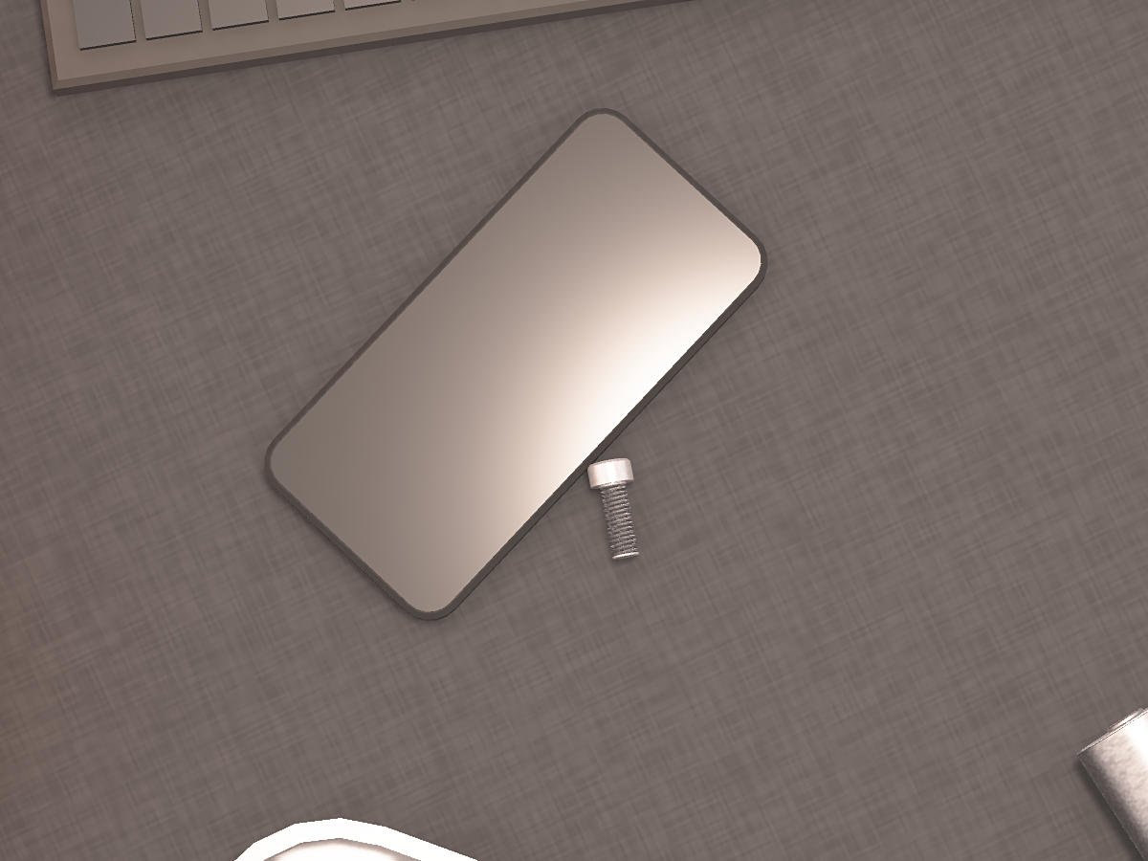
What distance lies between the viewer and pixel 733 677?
1.192m

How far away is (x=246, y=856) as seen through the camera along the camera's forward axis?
3.844 feet

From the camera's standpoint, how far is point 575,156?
1202 millimetres

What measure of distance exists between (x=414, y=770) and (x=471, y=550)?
6.4 cm

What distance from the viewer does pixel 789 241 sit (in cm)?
120.7

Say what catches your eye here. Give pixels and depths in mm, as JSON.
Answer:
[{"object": "phone", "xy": [516, 364], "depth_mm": 1195}]

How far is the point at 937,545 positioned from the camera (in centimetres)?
119.6

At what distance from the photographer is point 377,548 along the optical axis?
1189mm

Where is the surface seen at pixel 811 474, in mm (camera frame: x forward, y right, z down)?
(1199, 67, 12)

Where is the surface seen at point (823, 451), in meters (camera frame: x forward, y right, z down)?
(1.200, 0.071, 0.006)

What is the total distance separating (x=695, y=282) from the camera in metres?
1.197

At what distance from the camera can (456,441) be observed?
3.911ft

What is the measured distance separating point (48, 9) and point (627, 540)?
223 mm

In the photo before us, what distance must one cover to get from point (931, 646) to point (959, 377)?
0.252ft

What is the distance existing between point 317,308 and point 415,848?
15.7cm
